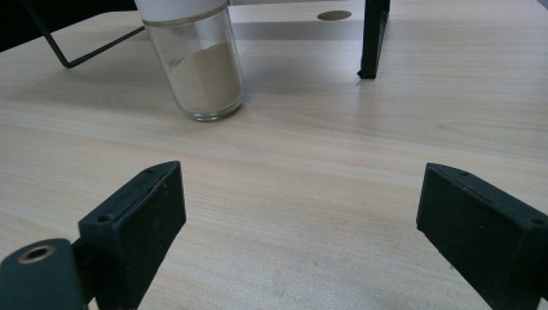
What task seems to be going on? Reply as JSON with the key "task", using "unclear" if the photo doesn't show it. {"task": "unclear"}
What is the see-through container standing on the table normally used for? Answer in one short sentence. It is normally used to store things such as powders or seasonings.
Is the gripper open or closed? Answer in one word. Open
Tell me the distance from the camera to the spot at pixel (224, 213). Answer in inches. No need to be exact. 6 inches.
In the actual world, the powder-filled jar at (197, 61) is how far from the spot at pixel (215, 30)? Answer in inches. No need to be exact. 1 inch.
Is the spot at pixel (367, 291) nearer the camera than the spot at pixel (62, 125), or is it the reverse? The spot at pixel (367, 291).
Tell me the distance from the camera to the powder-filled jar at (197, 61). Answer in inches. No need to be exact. 8 inches.
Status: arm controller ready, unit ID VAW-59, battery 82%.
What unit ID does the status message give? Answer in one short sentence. The unit ID is VAW-59.
